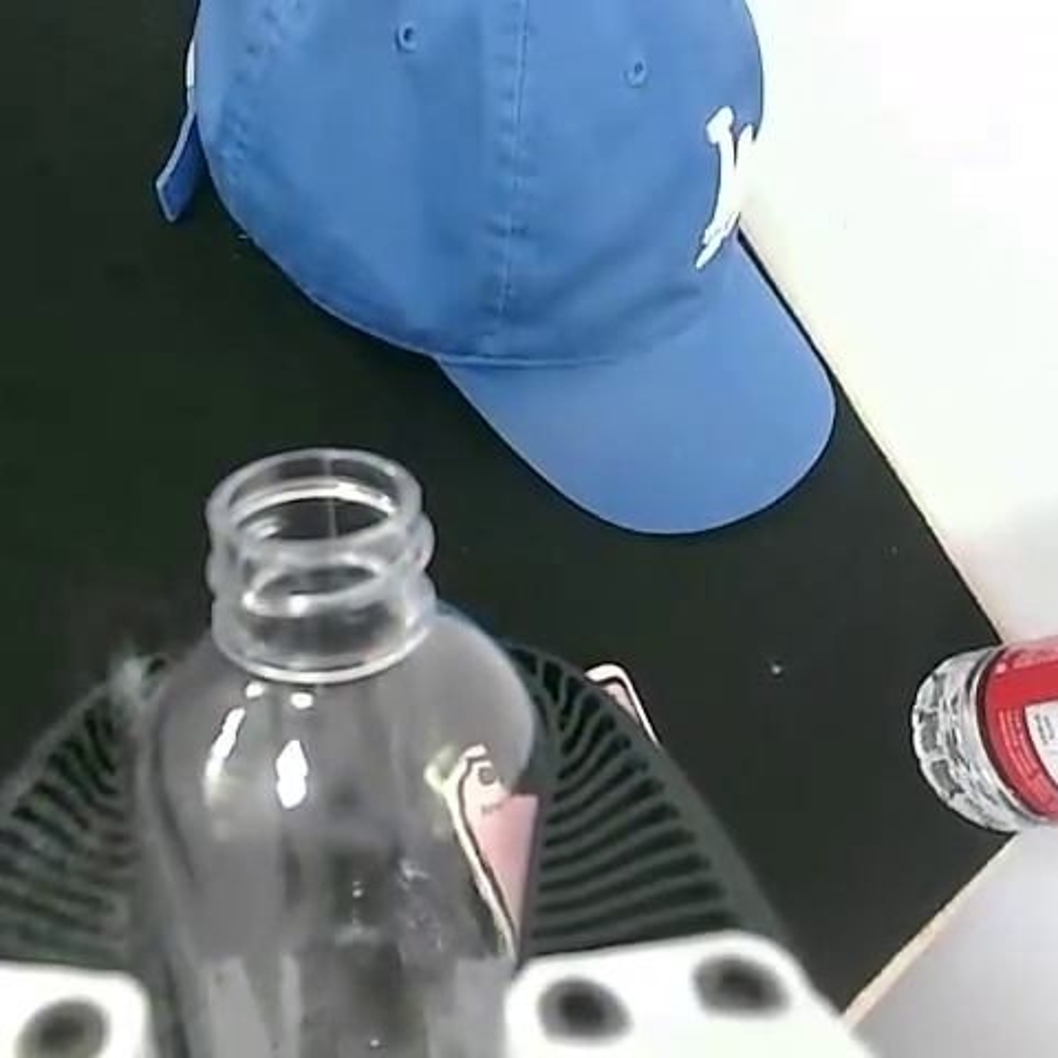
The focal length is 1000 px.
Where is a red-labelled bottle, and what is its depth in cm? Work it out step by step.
Position in the image: (1030, 730)
Edge pixels: (1015, 644), (1037, 826)
Size in the image = √((1037 - 1015)² + (826 - 644)²) = 183 px
Real size ≈ 5.7 cm
Depth = focal length × real size / size in the image = 1000 × 5.7 / 183 = 31.1 cm
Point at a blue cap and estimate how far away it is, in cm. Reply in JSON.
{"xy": [512, 221], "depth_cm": 27.6}
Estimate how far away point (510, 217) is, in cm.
27.5
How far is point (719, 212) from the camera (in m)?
0.29
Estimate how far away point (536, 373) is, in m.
0.32
